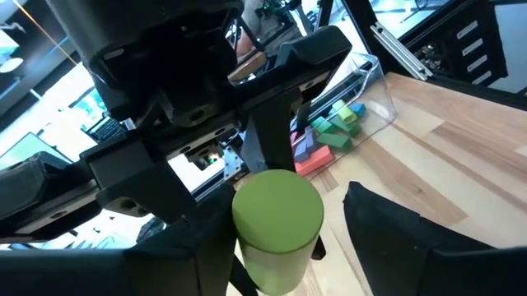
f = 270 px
Moving straight at a fixed speed, which of the green cylinder at (277, 202) or the red block at (323, 157) would take the camera more seconds to touch? Answer: The red block
In a 180-degree rotated copy of this photo, is the gripper to the left of the green block at (338, 141)? Answer: No
If a sensor reports each object's distance from the lens in meters, which reading would be higher, the green block at (338, 141) or the green cylinder at (277, 202)? Answer: The green block
